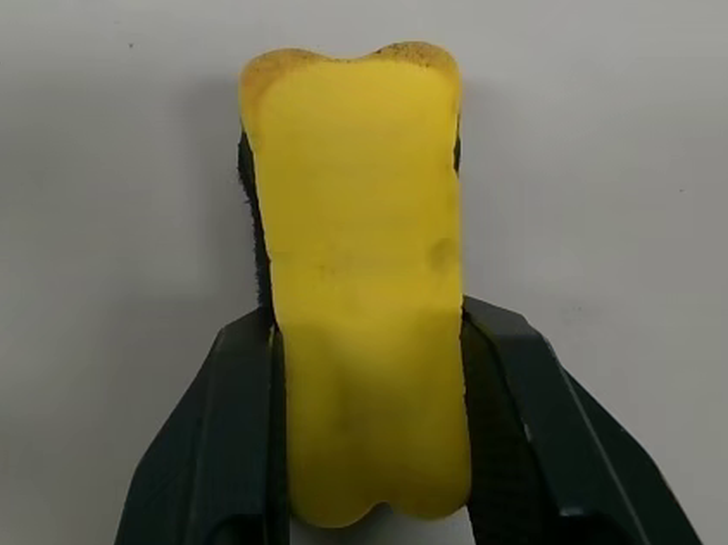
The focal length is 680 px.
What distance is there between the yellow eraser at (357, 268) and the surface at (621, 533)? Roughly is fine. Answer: approximately 4 centimetres
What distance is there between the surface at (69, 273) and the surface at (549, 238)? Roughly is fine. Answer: approximately 8 centimetres
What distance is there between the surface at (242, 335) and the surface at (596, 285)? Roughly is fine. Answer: approximately 7 centimetres
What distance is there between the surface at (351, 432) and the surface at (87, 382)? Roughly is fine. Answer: approximately 4 centimetres
